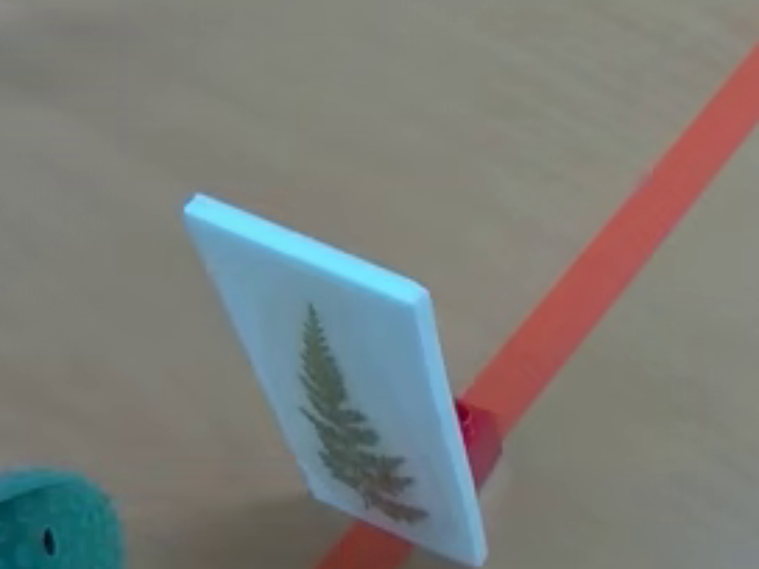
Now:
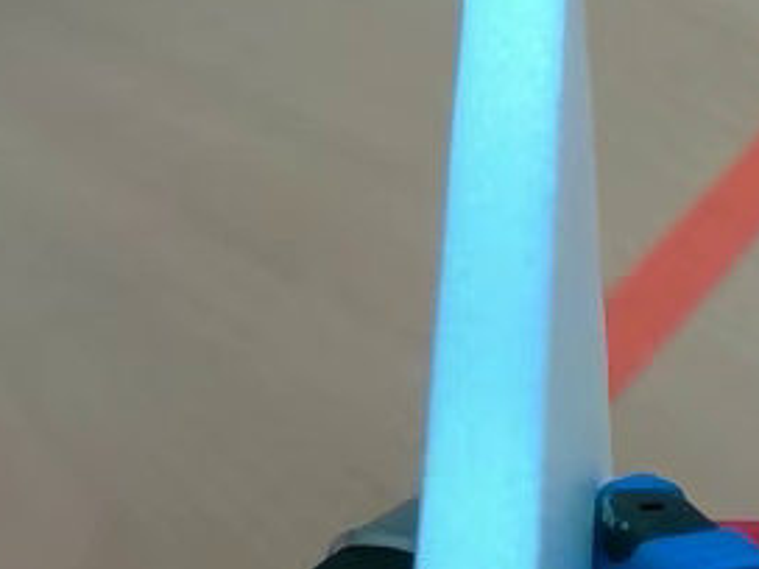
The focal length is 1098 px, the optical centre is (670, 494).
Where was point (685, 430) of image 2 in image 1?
[636, 355]
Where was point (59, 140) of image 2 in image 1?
[147, 159]
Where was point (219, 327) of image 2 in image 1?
hidden
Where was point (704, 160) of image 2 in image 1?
[646, 146]
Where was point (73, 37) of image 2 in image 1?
[146, 74]
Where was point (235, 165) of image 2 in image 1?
[285, 171]
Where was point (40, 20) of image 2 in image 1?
[117, 61]
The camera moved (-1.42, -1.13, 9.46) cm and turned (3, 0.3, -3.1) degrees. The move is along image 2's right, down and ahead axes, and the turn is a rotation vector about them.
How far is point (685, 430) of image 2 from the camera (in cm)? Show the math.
Same point in image 1: (636, 355)
Lens distortion: small
Without the rotation = (636, 355) rotated by (-3, -0.3, 3.1) degrees = (636, 411)
Parallax in x = 636 - 685 = -49 px
Pixels from centre = 636 - 670 = -34 px
Depth = (focal length * move right - pixels from centre * move ahead) / parallax = (1098 * (-1.42) - (-34) * 9.46) / (-49) = (-1559.16 - (-321.64)) / (-49) = -1237.52 / (-49) = 25.3 cm
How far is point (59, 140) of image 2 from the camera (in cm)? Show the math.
Same point in image 1: (147, 159)
Lens distortion: too large to triangulate
Estimated depth ~ 30.2 cm
